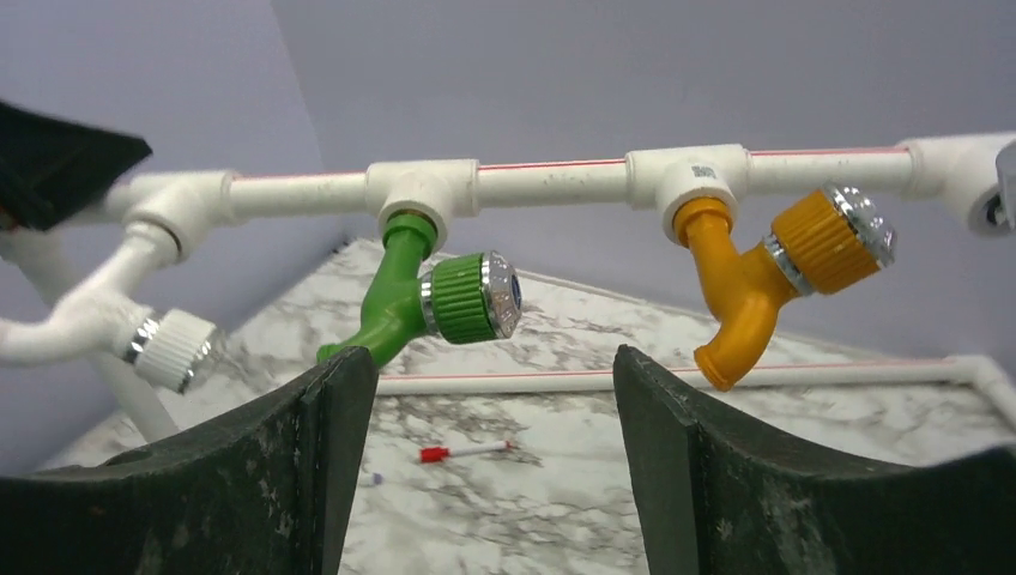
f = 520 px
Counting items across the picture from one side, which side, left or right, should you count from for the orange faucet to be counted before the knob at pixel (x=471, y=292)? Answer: Right
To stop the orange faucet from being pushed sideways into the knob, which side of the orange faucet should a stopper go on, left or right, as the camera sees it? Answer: Left
